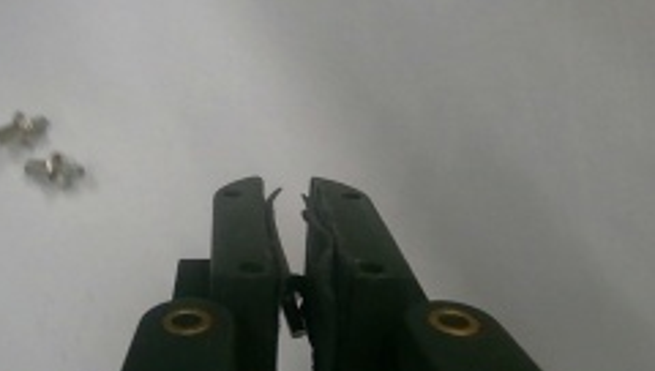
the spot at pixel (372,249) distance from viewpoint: 8.6 cm.
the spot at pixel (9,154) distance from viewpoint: 15.3 cm.
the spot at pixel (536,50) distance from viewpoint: 19.1 cm.
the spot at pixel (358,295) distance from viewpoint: 7.8 cm.
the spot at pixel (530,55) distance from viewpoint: 19.0 cm.
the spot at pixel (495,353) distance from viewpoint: 6.9 cm.
